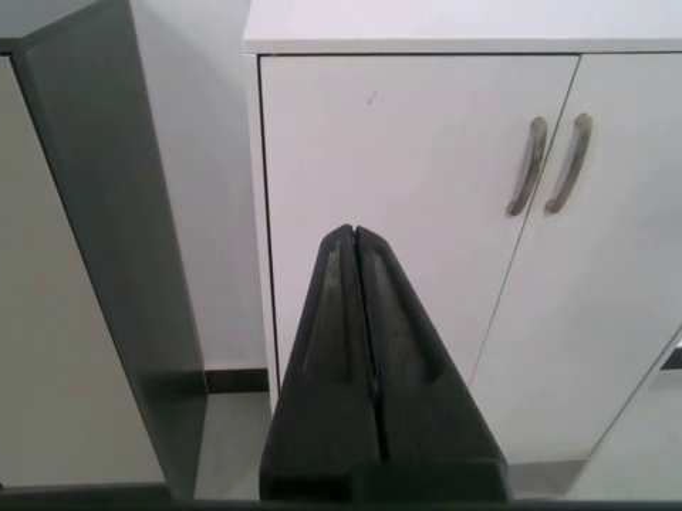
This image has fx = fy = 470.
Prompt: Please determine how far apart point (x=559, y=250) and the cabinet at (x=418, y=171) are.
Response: 6.7 in.

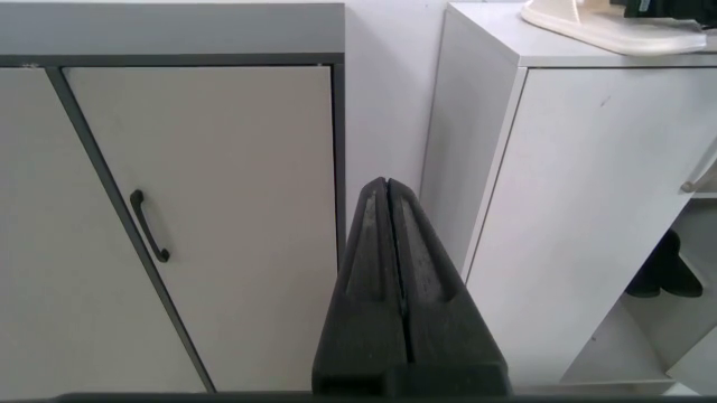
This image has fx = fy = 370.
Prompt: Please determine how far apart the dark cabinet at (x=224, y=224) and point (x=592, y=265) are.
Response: 17.8 in.

